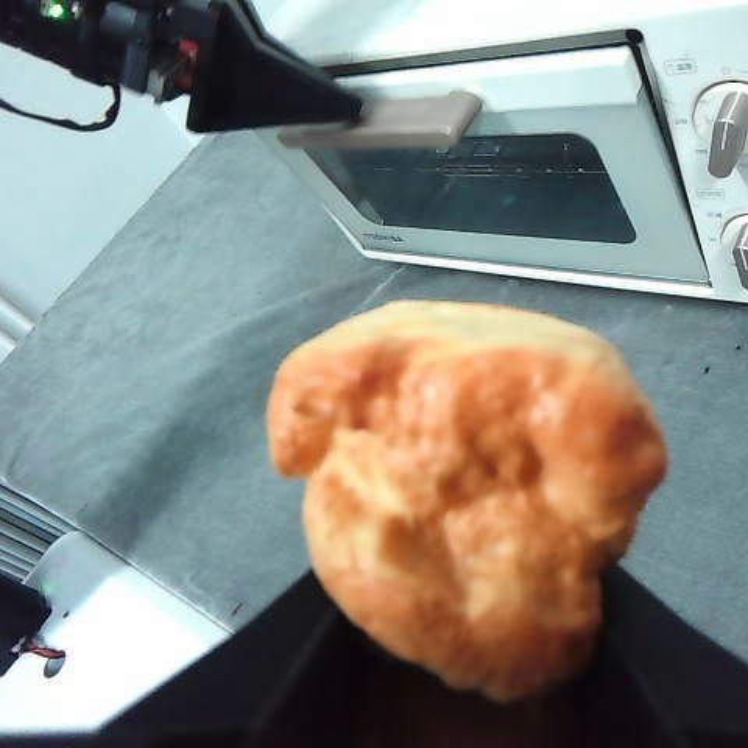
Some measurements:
Input: Can the hand, opened 10 centimeters, get around the bread @ <477, 443>?
Output: yes
Input: What is the distance between the camera and the beige handle @ <437, 120>? No need to be exact. Tell me briefly.
Output: 35 centimeters or so.
